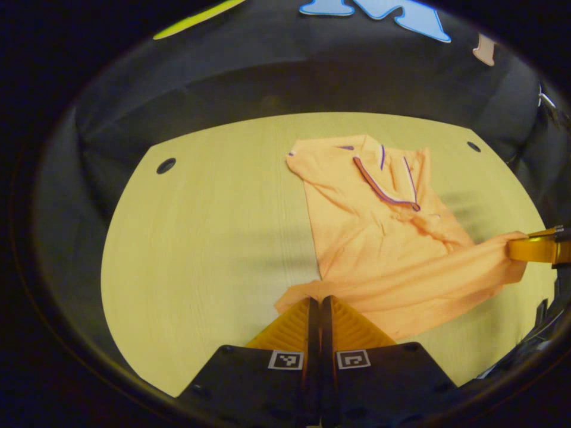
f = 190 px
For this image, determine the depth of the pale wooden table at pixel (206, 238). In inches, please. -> 10.5
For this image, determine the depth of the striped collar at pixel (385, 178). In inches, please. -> 10.8
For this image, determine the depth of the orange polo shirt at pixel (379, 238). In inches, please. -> 8.8
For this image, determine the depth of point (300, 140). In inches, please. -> 14.3
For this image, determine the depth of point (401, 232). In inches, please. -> 8.9
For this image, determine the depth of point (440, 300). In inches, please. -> 6.0
